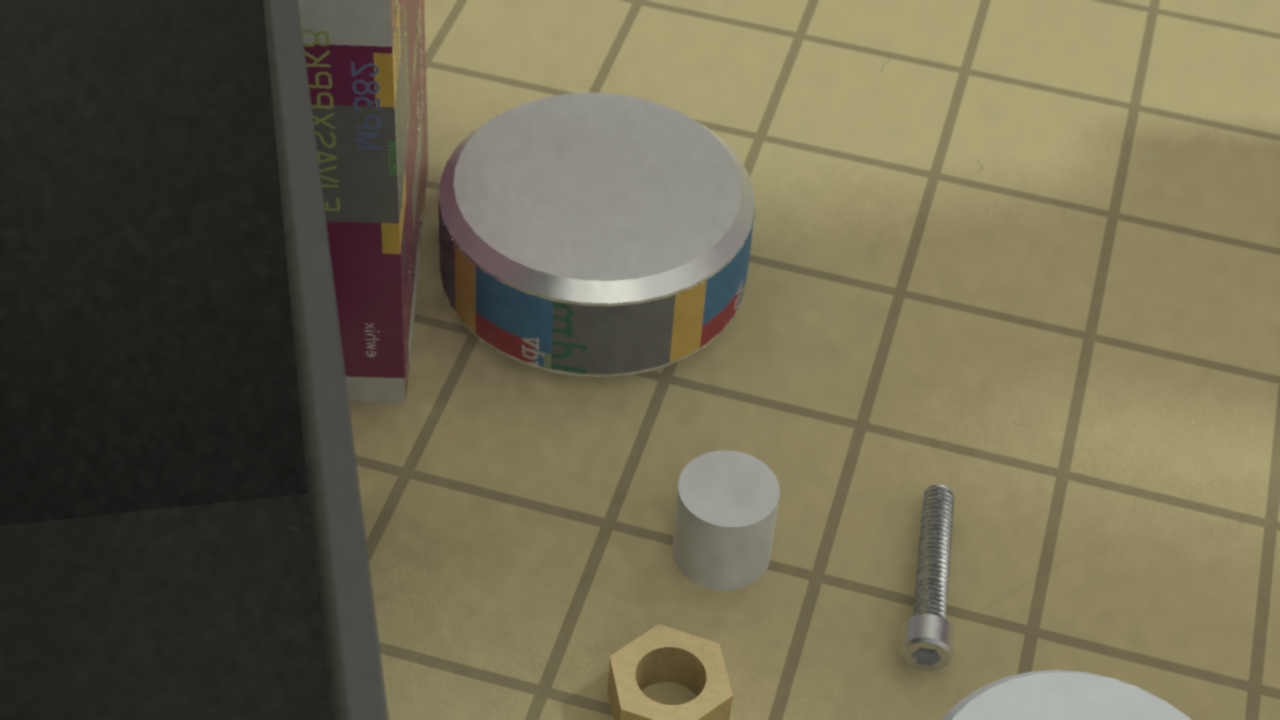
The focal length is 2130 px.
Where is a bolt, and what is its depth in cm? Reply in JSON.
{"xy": [931, 587], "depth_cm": 51.1}
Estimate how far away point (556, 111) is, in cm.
59.0
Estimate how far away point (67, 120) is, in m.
0.436
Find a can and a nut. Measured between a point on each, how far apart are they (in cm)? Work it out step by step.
Can: at (595, 234), depth: about 55.5 cm
Nut: at (672, 666), depth: about 49.4 cm
Difference across the image: about 10.6 cm
Depth difference = 55.5 - 49.4 = 6.1 cm
Straight-line distance = sqrt(difference across the image^2 + depth difference^2) = sqrt(10.6^2 + 6.1^2) = 12.2 cm
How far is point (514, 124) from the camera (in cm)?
58.5
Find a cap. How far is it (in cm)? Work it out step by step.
Position in the image: (725, 520)
Edges: (716, 589), (733, 451)
Size in pixels = sqrt((733 - 716)^2 + (589 - 451)^2) = 139 px
Actual size: about 3.4 cm
Distance = focal length * actual size / size in pixels = 2130 * 3.4 / 139 = 52.1 cm
